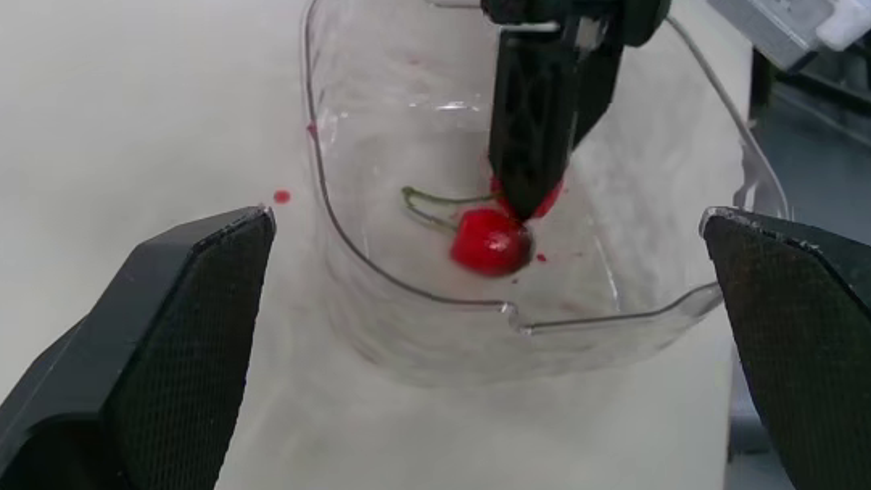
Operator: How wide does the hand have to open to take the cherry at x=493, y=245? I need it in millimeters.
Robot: Approximately 31 millimeters.
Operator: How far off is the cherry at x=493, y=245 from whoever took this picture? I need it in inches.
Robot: Approximately 9.7 inches.
